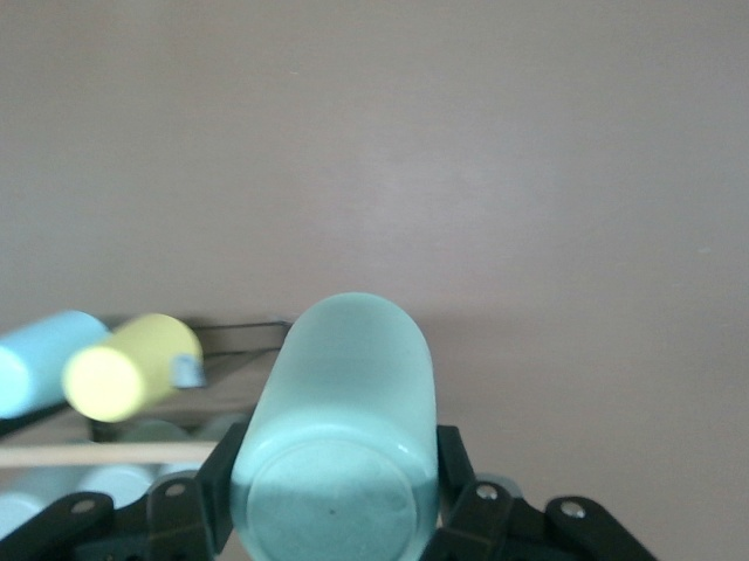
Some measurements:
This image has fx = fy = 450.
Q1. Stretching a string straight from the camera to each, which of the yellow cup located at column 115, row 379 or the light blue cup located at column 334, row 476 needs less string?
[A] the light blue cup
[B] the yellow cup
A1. A

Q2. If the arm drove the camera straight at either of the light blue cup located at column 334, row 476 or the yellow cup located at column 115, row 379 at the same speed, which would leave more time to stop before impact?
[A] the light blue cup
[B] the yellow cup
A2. B

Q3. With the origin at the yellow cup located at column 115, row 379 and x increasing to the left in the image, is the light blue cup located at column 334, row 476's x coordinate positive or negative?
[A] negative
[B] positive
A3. A

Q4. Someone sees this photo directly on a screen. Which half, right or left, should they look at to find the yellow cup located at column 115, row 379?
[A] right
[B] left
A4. B

